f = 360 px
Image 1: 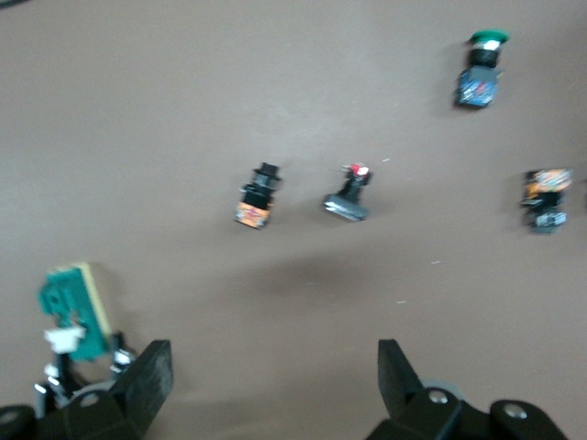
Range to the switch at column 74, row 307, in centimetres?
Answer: 42.4 centimetres
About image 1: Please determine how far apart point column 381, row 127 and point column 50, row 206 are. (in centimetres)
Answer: 42.5 centimetres
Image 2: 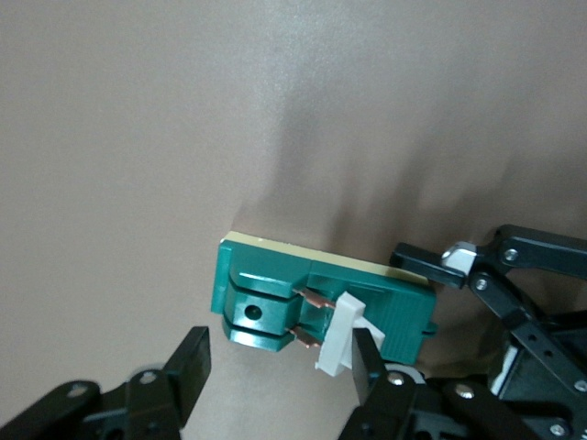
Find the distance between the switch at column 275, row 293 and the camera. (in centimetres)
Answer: 17.2 centimetres
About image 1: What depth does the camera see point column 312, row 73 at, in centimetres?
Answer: 41.7 centimetres
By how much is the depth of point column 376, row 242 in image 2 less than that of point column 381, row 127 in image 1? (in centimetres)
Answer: 22.0 centimetres
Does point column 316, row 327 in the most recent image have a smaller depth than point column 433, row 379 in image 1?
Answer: yes
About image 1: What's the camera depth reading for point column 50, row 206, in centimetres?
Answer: 44.8 centimetres
